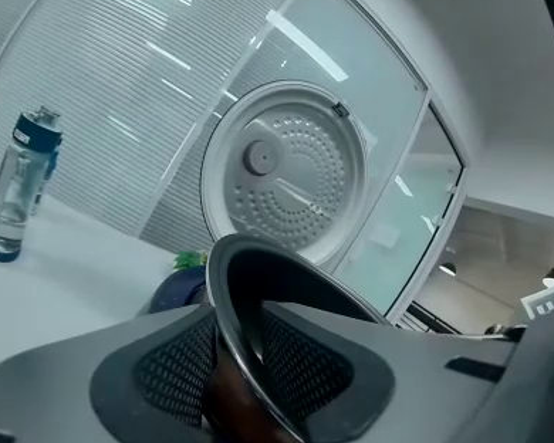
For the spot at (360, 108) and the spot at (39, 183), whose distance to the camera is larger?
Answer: The spot at (360, 108)
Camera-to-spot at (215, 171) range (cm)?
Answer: 22.3 centimetres
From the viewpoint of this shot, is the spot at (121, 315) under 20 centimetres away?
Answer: No
